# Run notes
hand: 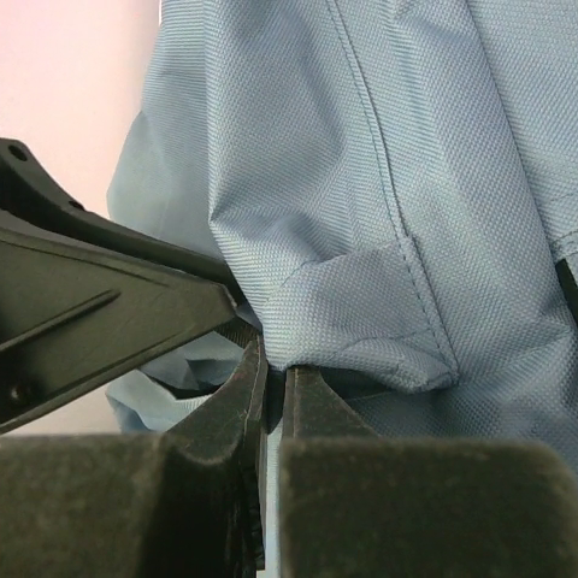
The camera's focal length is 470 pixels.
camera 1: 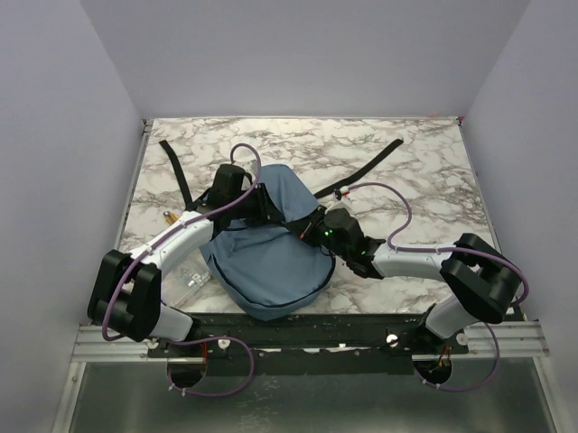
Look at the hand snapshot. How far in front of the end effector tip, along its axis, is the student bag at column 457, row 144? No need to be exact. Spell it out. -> two centimetres
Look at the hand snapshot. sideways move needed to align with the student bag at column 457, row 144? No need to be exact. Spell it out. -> right: four centimetres
